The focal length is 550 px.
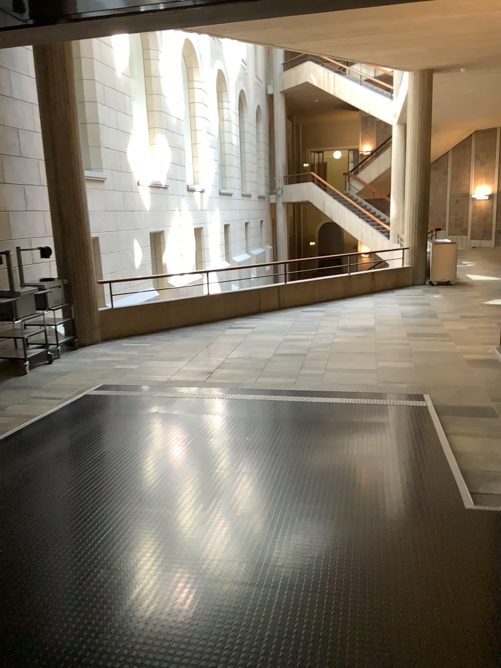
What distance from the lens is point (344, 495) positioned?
133 inches

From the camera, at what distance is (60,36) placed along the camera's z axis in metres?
3.27

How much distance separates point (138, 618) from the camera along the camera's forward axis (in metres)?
2.30

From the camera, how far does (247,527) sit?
3037mm

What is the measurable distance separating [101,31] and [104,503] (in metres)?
2.84

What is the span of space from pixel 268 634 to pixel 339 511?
1081mm

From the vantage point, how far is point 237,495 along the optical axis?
342 cm

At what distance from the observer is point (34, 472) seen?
3.74 meters

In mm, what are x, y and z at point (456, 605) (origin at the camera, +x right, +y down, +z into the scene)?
(878, 1181, 2348)

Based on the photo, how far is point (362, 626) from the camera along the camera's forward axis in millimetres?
2225

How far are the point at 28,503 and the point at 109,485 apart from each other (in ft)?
1.59

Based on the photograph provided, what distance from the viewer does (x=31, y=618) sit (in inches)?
90.8

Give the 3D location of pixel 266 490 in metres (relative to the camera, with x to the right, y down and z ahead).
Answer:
(0.11, 1.03, 3.48)

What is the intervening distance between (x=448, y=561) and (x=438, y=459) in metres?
1.34

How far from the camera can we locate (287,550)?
2.79 meters

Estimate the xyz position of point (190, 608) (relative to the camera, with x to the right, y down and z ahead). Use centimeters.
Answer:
(-25, 120, 236)
